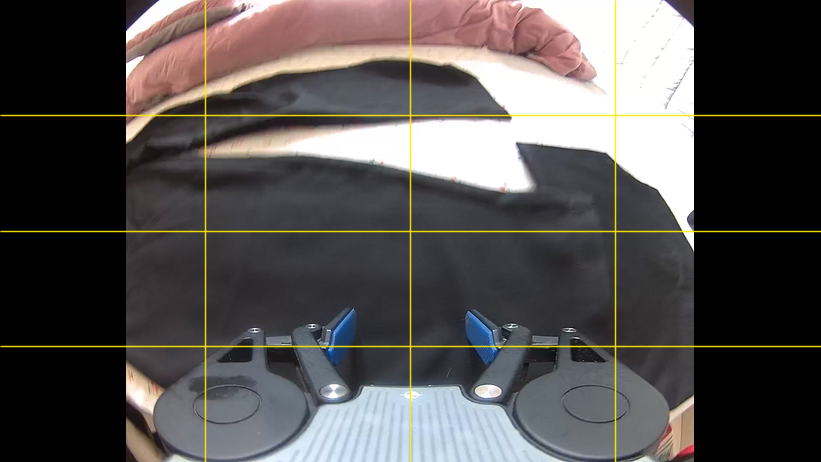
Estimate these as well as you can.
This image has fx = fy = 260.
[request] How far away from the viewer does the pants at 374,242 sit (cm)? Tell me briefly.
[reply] Roughly 15.8 centimeters from the viewpoint.
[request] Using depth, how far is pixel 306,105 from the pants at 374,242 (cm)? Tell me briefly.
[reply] About 21.2 centimeters apart.
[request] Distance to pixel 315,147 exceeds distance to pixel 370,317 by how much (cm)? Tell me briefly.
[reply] 8.3 centimeters more distance.
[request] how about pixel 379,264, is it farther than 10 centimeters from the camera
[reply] Yes.
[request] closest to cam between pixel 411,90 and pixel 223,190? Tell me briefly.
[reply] Should be pixel 223,190.
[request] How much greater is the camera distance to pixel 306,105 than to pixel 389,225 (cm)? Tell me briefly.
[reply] Just about 8.8 centimeters.
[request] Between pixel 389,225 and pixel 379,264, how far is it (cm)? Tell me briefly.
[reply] Looks like 2.8 centimeters.
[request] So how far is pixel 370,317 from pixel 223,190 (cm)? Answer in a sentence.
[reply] I'd say 16.2 centimeters.
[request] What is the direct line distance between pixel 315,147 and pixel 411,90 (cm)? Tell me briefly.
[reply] 16.0 centimeters
